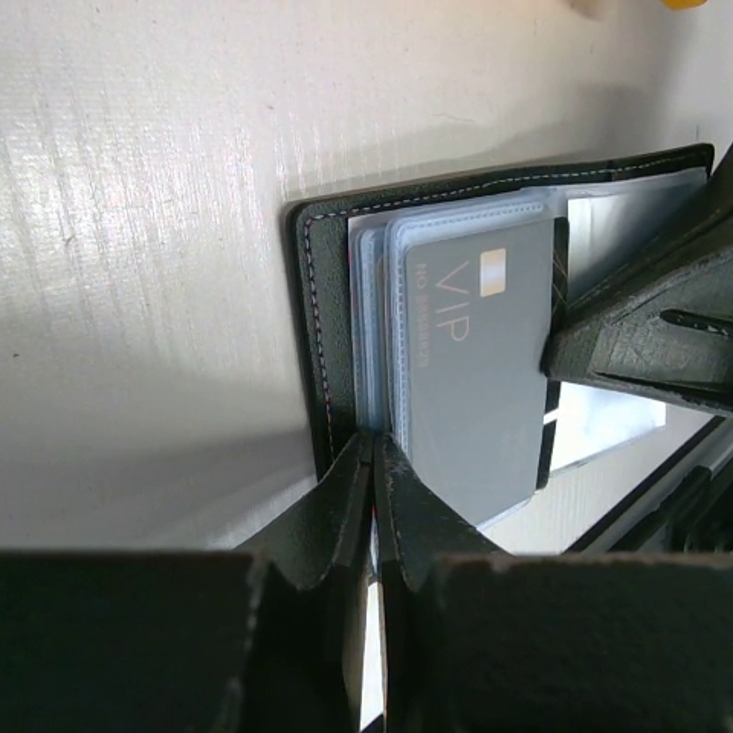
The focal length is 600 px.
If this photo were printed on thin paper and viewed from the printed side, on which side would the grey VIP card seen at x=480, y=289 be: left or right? right
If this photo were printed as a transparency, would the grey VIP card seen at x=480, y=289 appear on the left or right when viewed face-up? right
